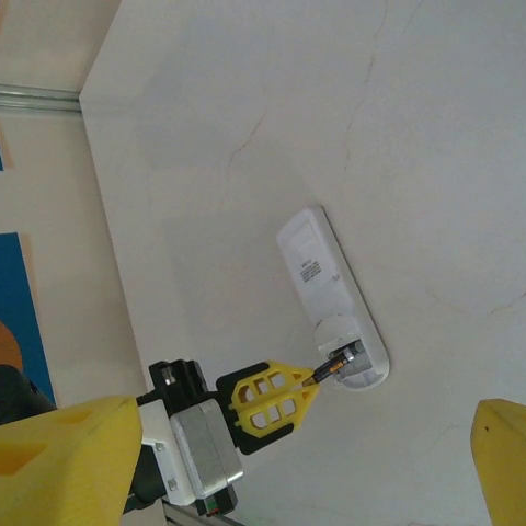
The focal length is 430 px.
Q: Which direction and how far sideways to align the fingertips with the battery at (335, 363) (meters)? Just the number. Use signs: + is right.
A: 0.023
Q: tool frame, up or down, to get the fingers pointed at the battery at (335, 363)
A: down
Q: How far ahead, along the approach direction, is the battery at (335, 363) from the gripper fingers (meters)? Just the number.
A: 0.178
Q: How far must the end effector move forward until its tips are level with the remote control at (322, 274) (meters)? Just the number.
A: 0.226
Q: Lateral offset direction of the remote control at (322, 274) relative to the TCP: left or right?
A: right
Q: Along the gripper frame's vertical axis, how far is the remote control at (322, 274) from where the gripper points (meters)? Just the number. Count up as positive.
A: -0.086
